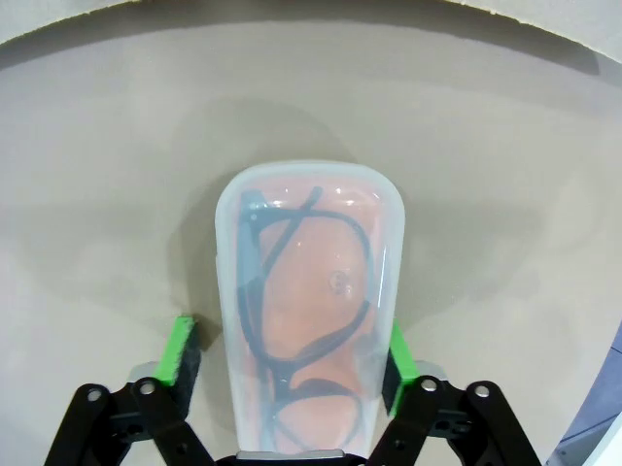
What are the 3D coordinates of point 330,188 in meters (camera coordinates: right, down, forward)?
(0.006, -0.017, 0.116)

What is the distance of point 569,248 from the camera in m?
0.148

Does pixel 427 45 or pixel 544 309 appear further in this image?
pixel 544 309

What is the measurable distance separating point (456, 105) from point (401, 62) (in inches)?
1.06

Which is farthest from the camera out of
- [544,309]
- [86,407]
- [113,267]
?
[544,309]

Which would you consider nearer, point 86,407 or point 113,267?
point 86,407

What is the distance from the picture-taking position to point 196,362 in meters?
0.134

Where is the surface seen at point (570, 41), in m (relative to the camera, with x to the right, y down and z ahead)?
(0.122, -0.093, 0.113)

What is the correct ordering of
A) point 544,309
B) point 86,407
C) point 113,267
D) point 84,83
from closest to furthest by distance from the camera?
point 86,407 < point 84,83 < point 113,267 < point 544,309

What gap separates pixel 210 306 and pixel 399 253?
0.080 meters

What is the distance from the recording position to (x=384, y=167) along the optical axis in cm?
12.8

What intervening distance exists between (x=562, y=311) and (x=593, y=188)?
71 mm

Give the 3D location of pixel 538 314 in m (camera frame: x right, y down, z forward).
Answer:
(0.123, 0.040, 0.159)

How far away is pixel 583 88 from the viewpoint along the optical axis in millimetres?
121

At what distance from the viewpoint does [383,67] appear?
11.6 centimetres

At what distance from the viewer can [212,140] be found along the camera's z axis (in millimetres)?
121

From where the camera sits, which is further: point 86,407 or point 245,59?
point 245,59

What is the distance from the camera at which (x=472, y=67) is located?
117 millimetres

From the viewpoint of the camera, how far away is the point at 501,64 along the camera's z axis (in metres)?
0.117

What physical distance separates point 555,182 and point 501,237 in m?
0.039

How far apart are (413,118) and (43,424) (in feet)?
0.948

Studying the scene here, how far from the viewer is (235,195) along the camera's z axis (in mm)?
115

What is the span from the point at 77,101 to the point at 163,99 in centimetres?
3.9
